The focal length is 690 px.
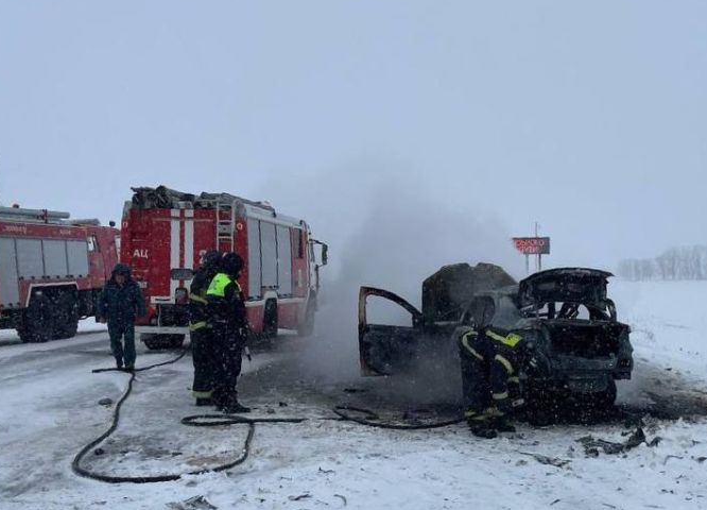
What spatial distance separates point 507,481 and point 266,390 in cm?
477

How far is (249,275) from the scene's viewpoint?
42.3 feet

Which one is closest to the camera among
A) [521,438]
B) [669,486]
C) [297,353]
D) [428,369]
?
[669,486]

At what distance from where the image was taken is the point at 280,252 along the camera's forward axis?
1475cm

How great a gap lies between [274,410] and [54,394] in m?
3.09

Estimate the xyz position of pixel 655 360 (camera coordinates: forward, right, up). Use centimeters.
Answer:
(1401, 614, -215)

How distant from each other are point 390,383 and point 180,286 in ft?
15.2

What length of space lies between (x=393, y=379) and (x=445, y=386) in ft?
4.55

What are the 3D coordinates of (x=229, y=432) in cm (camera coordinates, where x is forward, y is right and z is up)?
(669, -121, -174)

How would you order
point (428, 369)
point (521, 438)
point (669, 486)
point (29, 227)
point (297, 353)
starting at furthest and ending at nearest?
point (29, 227) > point (297, 353) > point (428, 369) > point (521, 438) > point (669, 486)

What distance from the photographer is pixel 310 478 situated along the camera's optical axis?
5186 mm

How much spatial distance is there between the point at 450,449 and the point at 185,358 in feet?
24.7

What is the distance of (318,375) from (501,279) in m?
3.64

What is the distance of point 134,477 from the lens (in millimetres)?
5186

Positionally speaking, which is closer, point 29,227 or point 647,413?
point 647,413

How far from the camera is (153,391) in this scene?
9.12 meters

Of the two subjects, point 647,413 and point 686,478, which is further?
point 647,413

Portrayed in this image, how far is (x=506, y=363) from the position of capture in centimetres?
705

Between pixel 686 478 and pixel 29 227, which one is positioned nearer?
pixel 686 478

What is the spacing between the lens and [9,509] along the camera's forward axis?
466 centimetres

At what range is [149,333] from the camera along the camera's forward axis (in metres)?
12.9

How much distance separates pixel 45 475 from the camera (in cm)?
541

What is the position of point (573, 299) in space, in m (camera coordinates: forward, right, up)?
(8.67, 2.77, -0.55)
